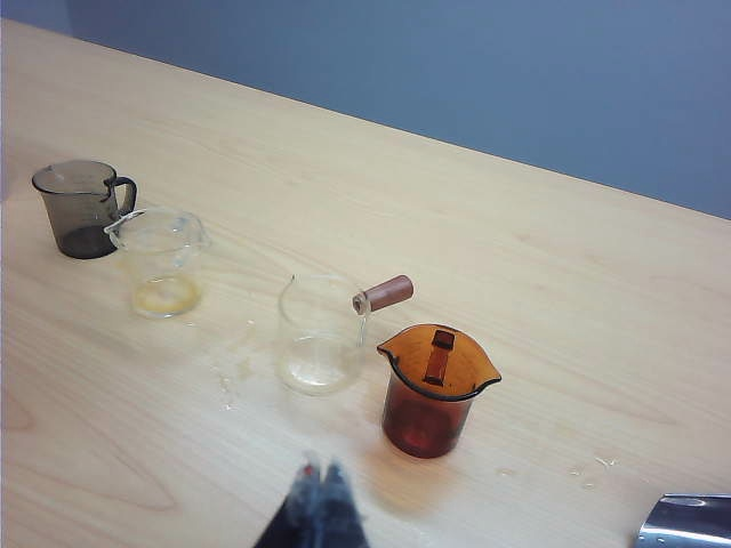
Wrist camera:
* **L/R offset from the gripper to the shiny metal scoop:** Right: 17.2 cm.
* **Image-frame vertical shift to point the jaws at the shiny metal scoop:** Down.
* **tool tip to the shiny metal scoop along axis:** 10.7 cm.
